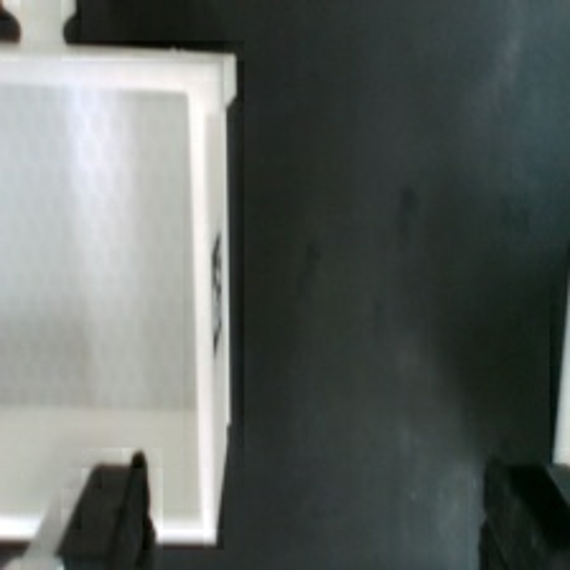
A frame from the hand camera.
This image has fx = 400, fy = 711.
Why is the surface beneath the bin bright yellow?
It's not yellow; it's dark grey or black.

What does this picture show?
A view from above of an empty white bin on a dark surface, with two black gripper fingers at the bottom and a sliver of something white at the right edge.

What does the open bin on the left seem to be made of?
It seems to be made of smooth, hard plastic.

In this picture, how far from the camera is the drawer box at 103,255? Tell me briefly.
About 156 mm from the camera.

